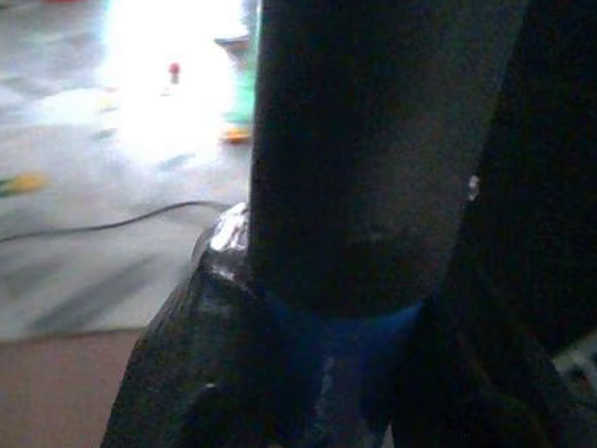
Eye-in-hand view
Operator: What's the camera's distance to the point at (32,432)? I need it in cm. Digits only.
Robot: 86.9
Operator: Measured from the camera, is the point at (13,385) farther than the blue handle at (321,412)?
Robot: Yes.
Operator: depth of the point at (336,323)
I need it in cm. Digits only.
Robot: 6.4
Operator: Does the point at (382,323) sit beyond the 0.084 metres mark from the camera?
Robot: No.
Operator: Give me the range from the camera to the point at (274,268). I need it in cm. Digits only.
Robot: 6.4
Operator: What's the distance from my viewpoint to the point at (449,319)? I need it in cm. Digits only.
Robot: 6.7
